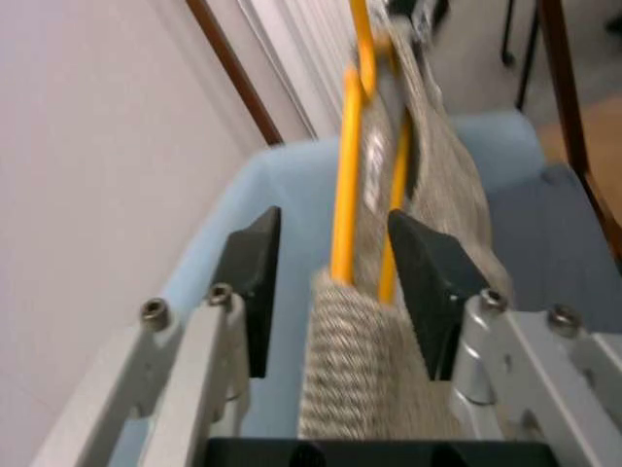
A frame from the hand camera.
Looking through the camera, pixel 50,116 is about 24.1 in away.
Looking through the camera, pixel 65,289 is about 22.6 in away.
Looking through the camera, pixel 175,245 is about 30.6 in away.
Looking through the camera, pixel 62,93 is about 25.2 in away.
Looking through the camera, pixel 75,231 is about 23.9 in away.
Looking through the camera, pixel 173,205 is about 31.4 in away.
